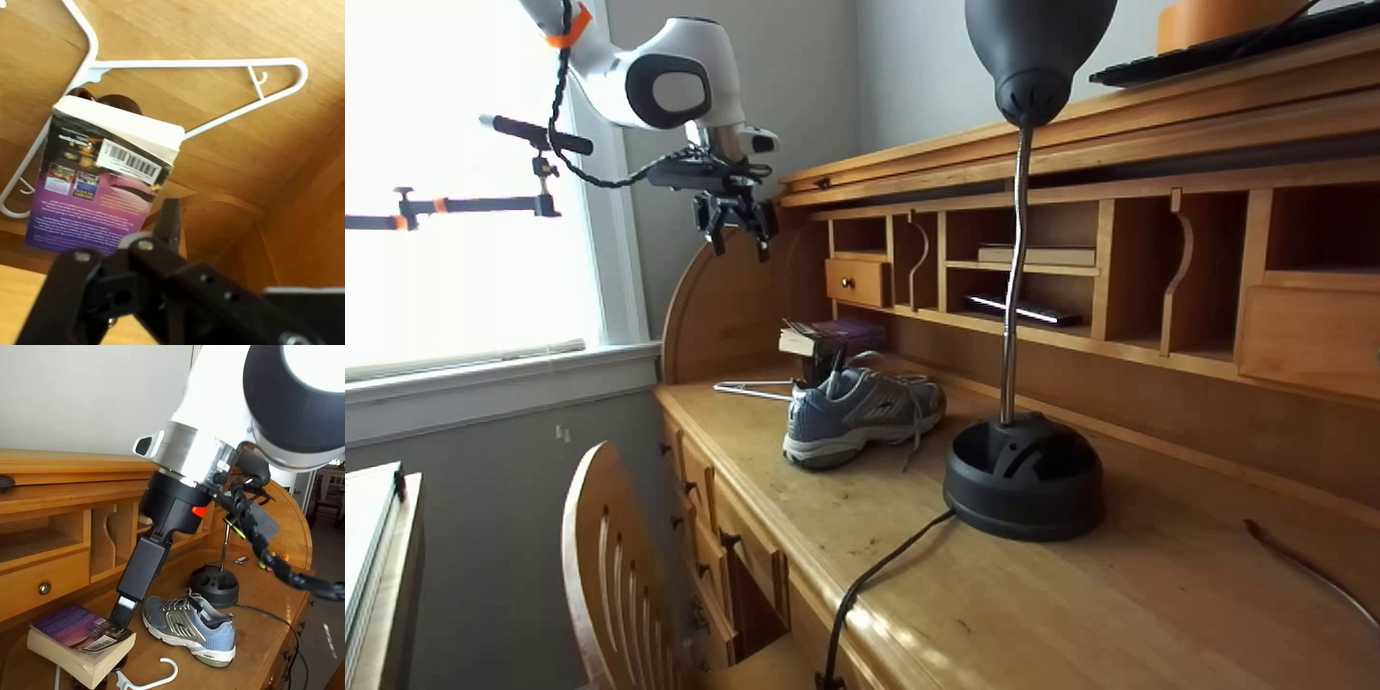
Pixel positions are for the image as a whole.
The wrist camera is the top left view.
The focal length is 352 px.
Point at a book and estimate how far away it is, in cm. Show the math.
Pixel: (98, 192)
Edges: (40, 167), (154, 196)
Size in pixels = √((154 − 40)² + (196 − 167)²) = 118 px
Real size ≈ 10.0 cm
Depth = focal length × real size ÷ size in pixels = 352 × 10.0 ÷ 118 = 29.8 cm
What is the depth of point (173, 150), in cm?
29.3
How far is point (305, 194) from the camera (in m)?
0.461
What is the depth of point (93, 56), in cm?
35.7
